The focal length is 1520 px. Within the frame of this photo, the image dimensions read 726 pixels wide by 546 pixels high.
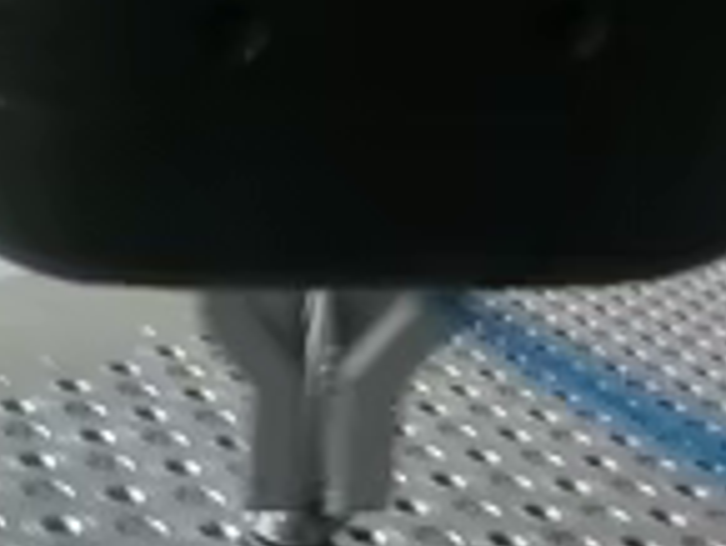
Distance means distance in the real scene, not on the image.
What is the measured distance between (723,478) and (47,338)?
15.5cm

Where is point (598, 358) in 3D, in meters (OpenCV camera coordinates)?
(0.063, 0.023, 0.422)

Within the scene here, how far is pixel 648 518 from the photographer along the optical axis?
0.311 m

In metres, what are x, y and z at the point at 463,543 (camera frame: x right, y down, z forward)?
(0.019, 0.050, 0.281)

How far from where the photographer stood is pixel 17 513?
253 millimetres

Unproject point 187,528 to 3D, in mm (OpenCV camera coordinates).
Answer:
(-30, 44, 261)

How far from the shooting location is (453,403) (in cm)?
35.8

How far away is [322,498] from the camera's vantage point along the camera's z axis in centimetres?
26.1

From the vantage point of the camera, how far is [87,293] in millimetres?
391

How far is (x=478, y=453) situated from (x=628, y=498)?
3.3 centimetres

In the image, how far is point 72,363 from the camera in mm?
335

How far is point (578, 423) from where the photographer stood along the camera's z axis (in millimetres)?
362

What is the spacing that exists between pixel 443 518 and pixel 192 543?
55 millimetres

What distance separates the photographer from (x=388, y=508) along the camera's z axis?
0.943 feet

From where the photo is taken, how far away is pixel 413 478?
1.002 feet
